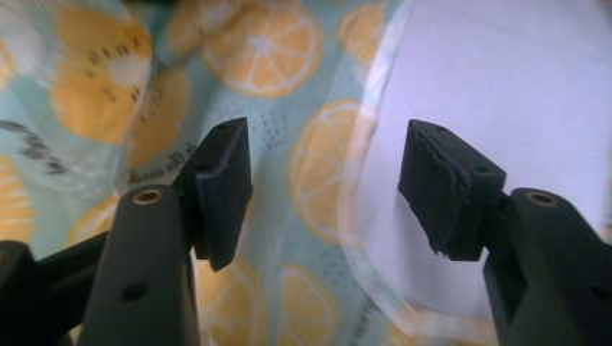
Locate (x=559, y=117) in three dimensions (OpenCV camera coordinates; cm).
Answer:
(10.5, -2.3, 12.9)

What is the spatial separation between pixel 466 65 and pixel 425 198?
7.6 centimetres

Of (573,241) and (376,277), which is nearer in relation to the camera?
(573,241)

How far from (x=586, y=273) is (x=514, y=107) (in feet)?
0.31

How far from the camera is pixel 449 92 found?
0.13m

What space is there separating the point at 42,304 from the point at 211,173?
4.1 centimetres

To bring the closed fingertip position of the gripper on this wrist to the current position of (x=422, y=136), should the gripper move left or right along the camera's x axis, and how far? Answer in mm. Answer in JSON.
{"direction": "right", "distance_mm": 31}

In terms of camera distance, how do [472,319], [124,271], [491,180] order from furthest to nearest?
[472,319] > [491,180] > [124,271]

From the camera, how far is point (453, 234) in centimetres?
8.1

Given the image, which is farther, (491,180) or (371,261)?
(371,261)

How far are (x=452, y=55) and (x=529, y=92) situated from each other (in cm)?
3.5

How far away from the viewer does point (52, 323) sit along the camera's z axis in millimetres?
63

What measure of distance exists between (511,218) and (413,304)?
0.181 ft

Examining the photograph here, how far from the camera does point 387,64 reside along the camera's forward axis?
0.441 feet

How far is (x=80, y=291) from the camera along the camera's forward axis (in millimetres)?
64

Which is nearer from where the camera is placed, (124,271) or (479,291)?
(124,271)

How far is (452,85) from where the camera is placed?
0.13 metres

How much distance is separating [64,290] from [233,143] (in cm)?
5.0

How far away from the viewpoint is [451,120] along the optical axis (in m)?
0.13

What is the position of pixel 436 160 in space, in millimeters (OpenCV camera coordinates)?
(37, -4, 88)

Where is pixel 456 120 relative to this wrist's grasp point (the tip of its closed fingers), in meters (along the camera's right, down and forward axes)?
(0.058, -0.017, 0.022)

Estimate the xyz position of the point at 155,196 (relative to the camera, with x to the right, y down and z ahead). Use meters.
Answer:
(-0.036, 0.006, 0.074)

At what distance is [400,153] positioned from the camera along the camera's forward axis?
0.414 feet

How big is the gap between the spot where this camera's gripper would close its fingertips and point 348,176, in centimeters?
2.0

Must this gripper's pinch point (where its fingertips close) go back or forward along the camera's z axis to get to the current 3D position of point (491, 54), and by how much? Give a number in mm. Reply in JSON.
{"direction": "forward", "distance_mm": 28}

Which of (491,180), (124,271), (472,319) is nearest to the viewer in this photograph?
(124,271)

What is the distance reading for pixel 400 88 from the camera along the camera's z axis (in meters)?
0.13
